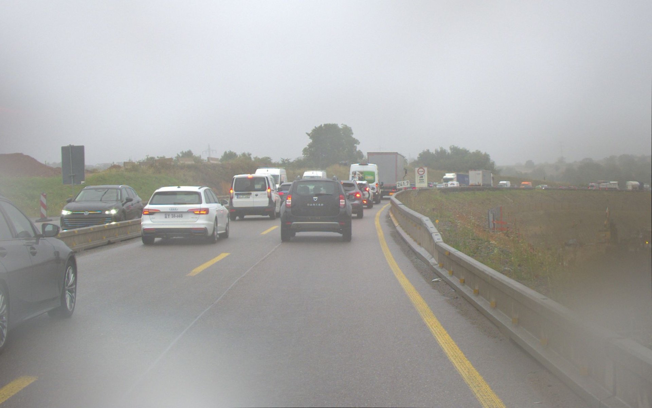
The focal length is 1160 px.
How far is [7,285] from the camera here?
28.7 ft

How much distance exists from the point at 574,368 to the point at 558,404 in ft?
0.92

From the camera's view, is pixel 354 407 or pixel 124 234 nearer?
pixel 354 407

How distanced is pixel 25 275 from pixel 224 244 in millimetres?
18833

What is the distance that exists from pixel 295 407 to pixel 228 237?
63.8 ft

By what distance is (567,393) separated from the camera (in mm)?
8206

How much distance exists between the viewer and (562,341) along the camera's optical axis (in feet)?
30.5

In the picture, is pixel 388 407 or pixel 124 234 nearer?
pixel 388 407

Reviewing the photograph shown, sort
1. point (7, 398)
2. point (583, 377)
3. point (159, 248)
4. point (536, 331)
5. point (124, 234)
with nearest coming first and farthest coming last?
1. point (583, 377)
2. point (7, 398)
3. point (536, 331)
4. point (159, 248)
5. point (124, 234)

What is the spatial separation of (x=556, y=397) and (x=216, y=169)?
770 inches

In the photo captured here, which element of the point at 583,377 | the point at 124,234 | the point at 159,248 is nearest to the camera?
the point at 583,377

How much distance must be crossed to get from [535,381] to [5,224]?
4.18m

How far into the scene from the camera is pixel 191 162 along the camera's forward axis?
27.3 m

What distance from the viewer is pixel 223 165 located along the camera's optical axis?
27246 mm

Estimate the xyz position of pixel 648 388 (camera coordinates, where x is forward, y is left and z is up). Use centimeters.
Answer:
(645, -180, -104)

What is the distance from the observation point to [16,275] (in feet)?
29.3

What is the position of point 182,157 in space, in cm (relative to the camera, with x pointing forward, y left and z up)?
(2720, 330, 98)

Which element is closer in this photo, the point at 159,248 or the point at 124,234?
the point at 159,248

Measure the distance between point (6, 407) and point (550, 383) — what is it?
3.77 metres

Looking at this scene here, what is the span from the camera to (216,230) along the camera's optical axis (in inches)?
1076

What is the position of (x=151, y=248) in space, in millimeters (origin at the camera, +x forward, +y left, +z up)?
(27092, 4015, -1123)

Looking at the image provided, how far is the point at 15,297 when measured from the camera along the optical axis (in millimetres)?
8712

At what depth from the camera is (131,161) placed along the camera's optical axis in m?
27.1
